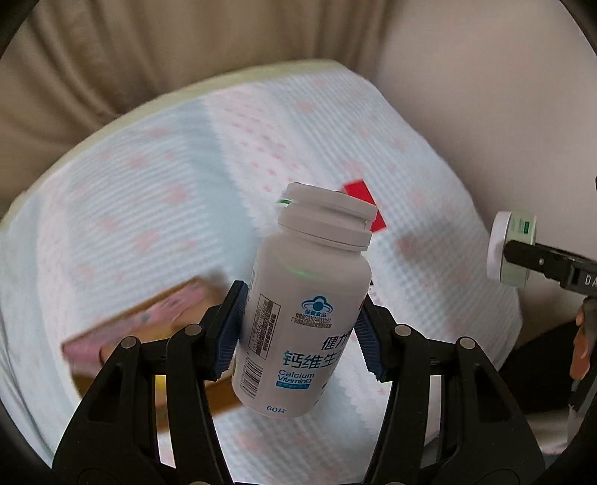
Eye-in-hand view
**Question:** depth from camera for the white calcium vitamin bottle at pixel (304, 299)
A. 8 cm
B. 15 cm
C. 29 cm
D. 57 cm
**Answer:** A

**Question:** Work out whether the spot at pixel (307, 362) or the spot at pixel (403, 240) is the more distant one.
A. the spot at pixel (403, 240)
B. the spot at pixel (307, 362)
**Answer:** A

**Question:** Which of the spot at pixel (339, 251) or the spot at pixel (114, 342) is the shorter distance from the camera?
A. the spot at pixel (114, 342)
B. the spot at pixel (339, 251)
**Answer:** B

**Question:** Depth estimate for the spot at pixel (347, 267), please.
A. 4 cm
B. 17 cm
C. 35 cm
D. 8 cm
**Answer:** D

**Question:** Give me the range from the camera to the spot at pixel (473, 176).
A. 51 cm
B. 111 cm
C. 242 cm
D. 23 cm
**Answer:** A

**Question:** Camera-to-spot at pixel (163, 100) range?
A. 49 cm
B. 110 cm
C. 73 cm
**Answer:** A

